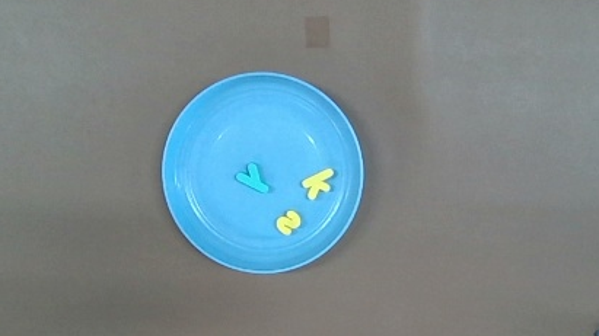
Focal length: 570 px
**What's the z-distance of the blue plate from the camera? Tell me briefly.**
Approximately 22.5 in.

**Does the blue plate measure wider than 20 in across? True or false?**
false

